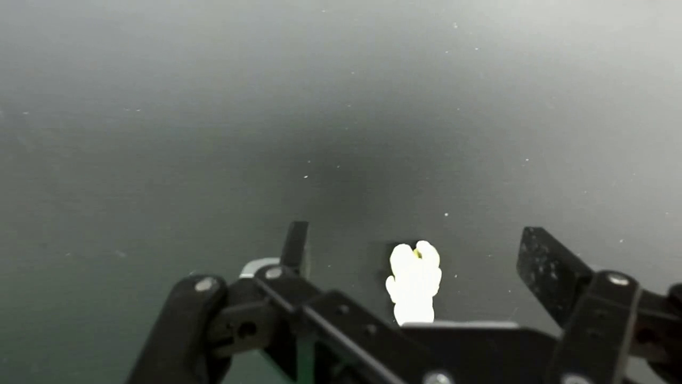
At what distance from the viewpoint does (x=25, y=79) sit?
0.32m

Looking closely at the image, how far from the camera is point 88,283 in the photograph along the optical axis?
14.93 inches

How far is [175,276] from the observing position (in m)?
0.37

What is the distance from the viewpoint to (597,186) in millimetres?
315

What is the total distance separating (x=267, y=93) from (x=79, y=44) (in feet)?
0.49

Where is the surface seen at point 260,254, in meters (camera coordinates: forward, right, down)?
(0.353, -0.075, 0.055)

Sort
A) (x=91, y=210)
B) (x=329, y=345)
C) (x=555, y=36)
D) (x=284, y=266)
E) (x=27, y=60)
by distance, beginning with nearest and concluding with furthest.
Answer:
(x=329, y=345), (x=284, y=266), (x=555, y=36), (x=27, y=60), (x=91, y=210)

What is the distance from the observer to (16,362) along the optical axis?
1.373ft

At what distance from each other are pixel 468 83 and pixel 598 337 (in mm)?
244

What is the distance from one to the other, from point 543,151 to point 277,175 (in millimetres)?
215

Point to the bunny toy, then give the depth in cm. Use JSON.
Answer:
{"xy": [414, 285], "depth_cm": 34.6}

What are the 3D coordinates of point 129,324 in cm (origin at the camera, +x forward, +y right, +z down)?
(39.2, -21.4, 13.1)

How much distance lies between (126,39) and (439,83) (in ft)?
0.80

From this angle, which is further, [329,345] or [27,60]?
[27,60]

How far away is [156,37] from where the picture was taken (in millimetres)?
299

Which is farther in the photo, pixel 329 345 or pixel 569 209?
pixel 569 209

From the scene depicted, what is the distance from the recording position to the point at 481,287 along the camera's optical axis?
13.69 inches

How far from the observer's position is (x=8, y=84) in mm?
320
